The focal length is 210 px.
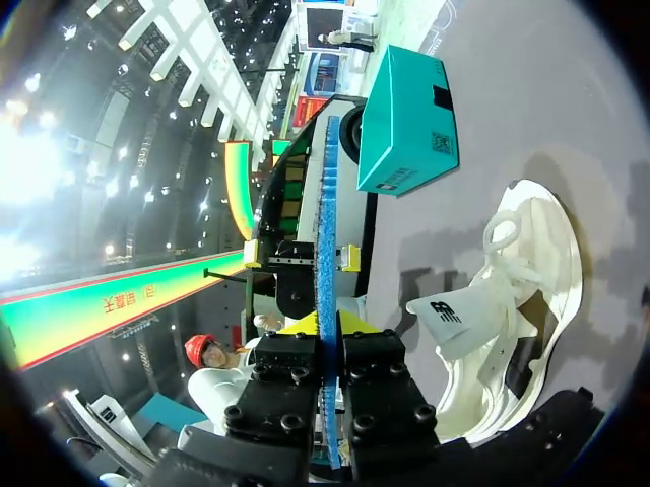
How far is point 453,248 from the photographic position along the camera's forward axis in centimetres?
34.7

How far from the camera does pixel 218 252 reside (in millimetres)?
6072

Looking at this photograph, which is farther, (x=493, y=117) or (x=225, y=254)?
(x=225, y=254)

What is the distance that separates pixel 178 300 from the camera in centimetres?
481.7

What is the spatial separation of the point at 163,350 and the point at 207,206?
4.623 metres

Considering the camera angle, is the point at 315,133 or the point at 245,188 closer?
the point at 315,133

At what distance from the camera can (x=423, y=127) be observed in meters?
0.332

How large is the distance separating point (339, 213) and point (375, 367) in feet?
8.567

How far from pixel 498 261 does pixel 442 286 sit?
253mm

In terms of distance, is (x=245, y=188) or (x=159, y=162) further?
(x=245, y=188)

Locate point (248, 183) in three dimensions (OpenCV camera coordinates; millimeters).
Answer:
(-2340, -1445, 5770)

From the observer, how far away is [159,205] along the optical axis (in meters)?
4.216

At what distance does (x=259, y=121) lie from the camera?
6.130 meters

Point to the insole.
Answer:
[326, 203]

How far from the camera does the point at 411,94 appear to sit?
331mm

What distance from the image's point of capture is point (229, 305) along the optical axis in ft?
18.796

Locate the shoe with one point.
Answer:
[523,293]

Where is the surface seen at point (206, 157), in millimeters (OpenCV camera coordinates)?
(-3746, -2303, 5502)

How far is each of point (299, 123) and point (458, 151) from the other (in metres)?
6.424
